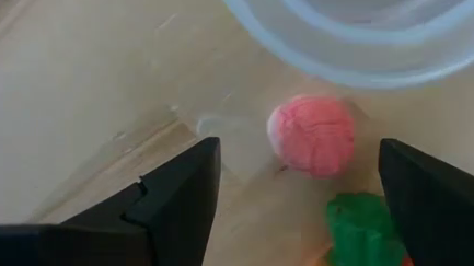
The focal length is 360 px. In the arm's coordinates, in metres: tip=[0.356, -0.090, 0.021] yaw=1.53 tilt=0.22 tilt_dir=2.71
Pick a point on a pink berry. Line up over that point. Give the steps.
Pink berry: pixel (311, 131)
Spot straight below the gripper: (298, 146)
Error right in the picture: about 0.004 m
Error up in the picture: about 0.004 m
Picture right, in the arm's axes = (cos(yaw), sin(yaw)) = (cos(1.53), sin(1.53)) = (0.041, 0.999)
Picture up, in the arm's axes = (-sin(yaw), cos(yaw)) = (-0.999, 0.041)
Move = error right * picture right + error up * picture up = 0.004 * (0.041, 0.999) + 0.004 * (-0.999, 0.041) = (-0.004, 0.004) m
Target = tip + move = (0.356, -0.090) + (-0.004, 0.004) = (0.352, -0.086) m
Length of the move = sqrt((-0.004)^2 + 0.004^2) = 0.006 m
Lined up to begin with (within 0.02 m)? 0.006 < 0.02, so yes
